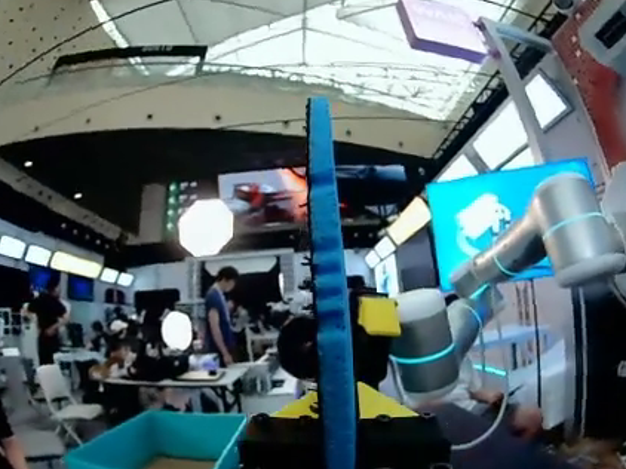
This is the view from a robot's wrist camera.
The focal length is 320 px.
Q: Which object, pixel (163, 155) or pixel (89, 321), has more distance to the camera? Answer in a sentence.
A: Pixel (163, 155) is deeper.
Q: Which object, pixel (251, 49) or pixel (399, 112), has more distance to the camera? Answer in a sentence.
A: Pixel (399, 112) is deeper.
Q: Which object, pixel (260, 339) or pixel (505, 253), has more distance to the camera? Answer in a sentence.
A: Pixel (260, 339) is deeper.
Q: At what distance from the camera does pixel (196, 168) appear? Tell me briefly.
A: About 6.52 m from the camera.
